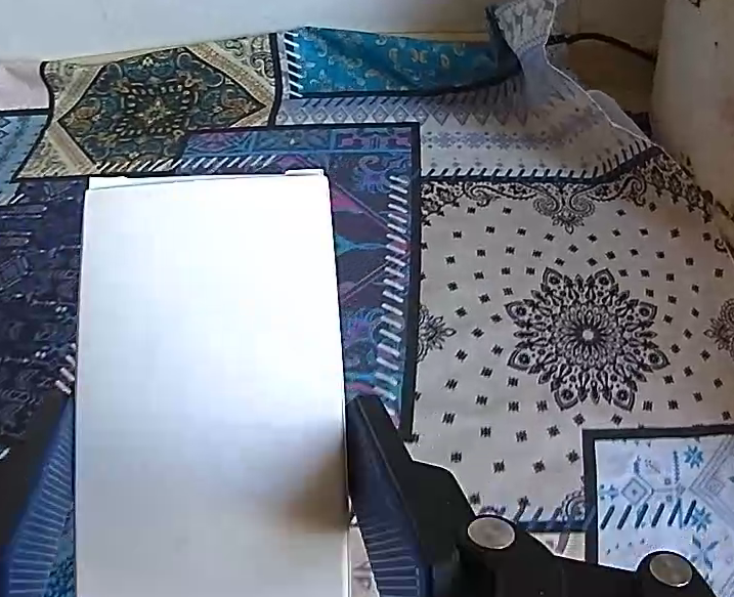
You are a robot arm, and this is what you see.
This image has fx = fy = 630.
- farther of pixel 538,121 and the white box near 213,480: Pixel 538,121
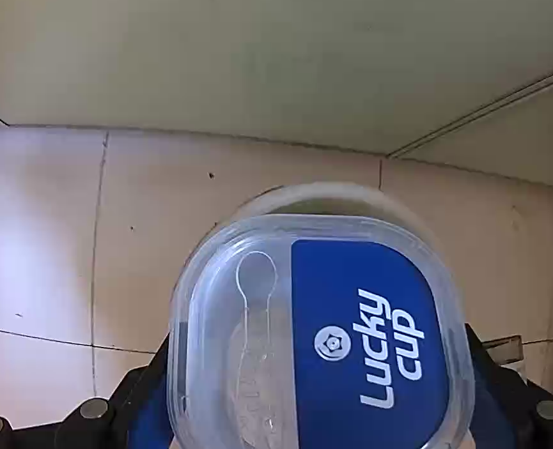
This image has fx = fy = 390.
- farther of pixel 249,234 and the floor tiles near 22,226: The floor tiles near 22,226
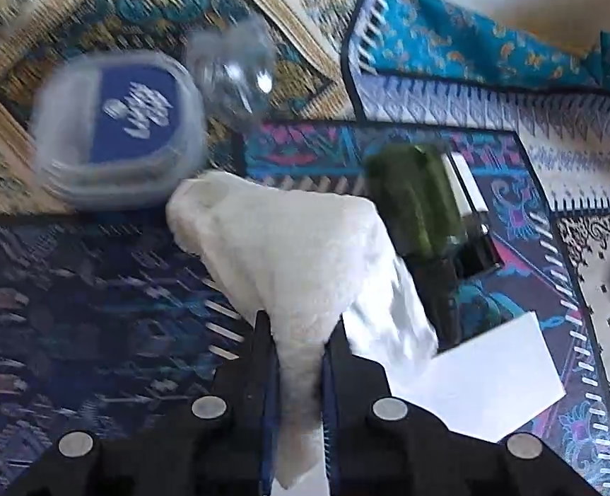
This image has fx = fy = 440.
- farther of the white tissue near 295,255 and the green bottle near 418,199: The green bottle
